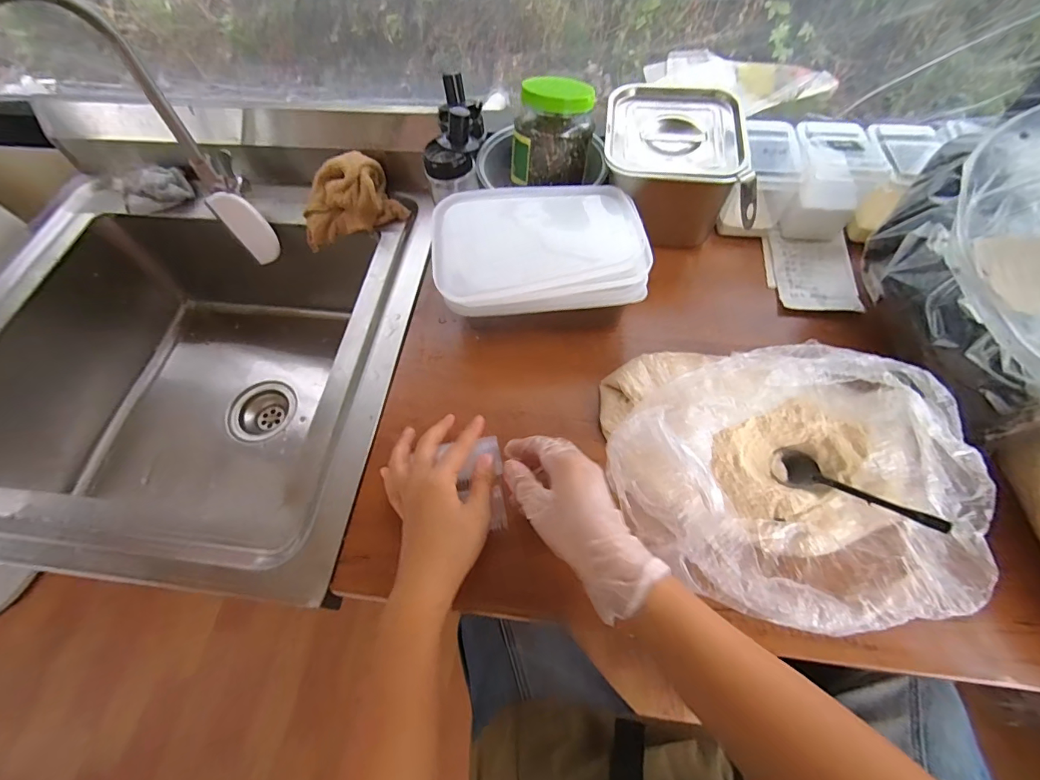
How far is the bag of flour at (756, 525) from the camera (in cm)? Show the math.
Endpoints: (607, 482), (996, 484)
Real span ≈ 32.4 cm
Span in pixels = √((996 − 607)² + (484 − 482)²) = 389 px
Focal length ≈ 460 px
Depth = focal length × real span / span in pixels = 460 × 32.4 / 389 = 38.3 cm
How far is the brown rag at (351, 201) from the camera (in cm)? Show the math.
Endpoints: (308, 245), (410, 210)
Real span ≈ 14.7 cm
Span in pixels = √((410 − 308)² + (245 − 210)²) = 108 px
Depth = focal length × real span / span in pixels = 460 × 14.7 / 108 = 62.6 cm
